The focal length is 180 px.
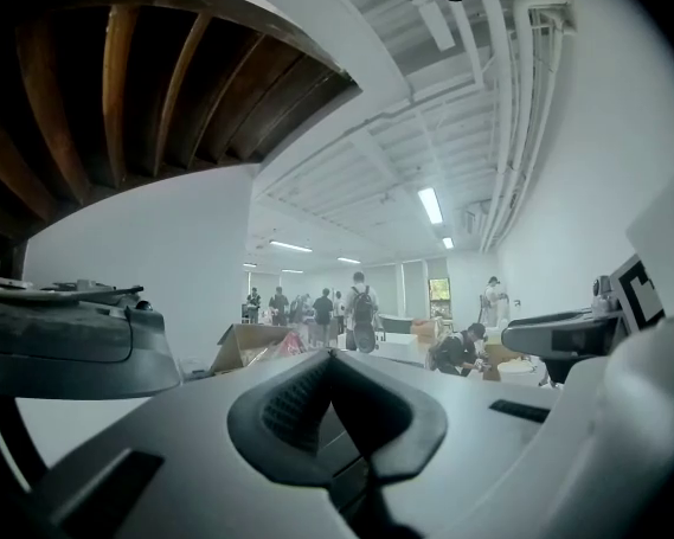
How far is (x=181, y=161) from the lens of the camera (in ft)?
3.183

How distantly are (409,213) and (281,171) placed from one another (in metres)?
2.465

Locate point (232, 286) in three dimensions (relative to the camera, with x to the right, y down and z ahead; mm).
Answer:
(-971, 162, 1522)

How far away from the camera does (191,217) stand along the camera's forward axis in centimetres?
119.4

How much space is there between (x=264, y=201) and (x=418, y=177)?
2210 millimetres

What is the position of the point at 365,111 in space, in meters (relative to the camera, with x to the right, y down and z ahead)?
(0.218, -1.131, 1.024)

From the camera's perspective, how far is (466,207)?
2821 mm

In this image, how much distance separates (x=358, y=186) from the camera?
7.817 feet

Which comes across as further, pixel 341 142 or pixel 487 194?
pixel 487 194

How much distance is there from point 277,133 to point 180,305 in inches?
67.67

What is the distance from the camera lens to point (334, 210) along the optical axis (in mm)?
3035

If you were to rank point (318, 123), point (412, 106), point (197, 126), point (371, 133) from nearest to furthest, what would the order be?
point (197, 126) → point (412, 106) → point (318, 123) → point (371, 133)

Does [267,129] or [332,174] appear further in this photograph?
[332,174]

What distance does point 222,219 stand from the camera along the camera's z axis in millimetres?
1433

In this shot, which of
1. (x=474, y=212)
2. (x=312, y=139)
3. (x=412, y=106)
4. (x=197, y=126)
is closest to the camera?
(x=197, y=126)

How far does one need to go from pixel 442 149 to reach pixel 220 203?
2.364 meters

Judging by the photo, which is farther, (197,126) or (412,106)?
(412,106)

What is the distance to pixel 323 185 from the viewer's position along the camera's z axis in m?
2.333

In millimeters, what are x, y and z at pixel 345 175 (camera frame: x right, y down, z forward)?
(115, -1203, 2134)

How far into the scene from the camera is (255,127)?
3.595 ft

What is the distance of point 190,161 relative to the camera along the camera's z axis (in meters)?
0.996

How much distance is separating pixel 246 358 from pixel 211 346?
2.072 ft

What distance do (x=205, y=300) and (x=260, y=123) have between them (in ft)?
4.992
